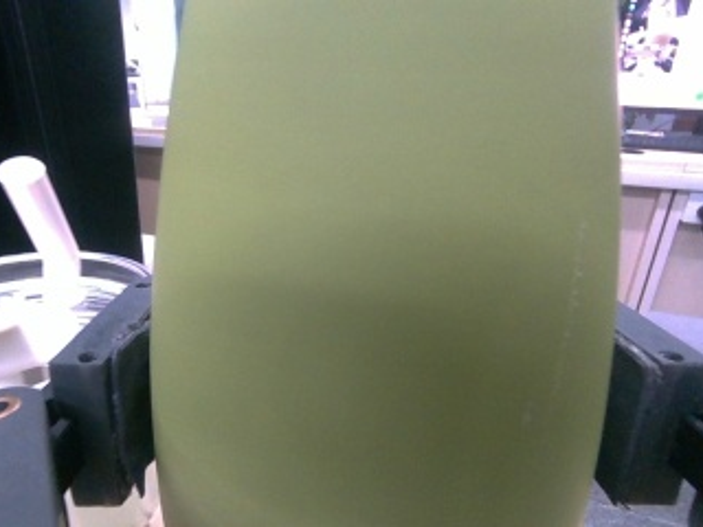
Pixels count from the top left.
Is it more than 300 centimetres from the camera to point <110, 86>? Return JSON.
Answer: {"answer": false}
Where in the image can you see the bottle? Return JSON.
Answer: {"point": [383, 264]}
